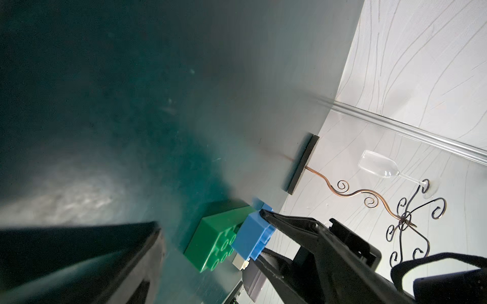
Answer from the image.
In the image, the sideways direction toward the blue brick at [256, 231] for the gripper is right.
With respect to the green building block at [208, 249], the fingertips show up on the right side of the frame.
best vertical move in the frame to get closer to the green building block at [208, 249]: down
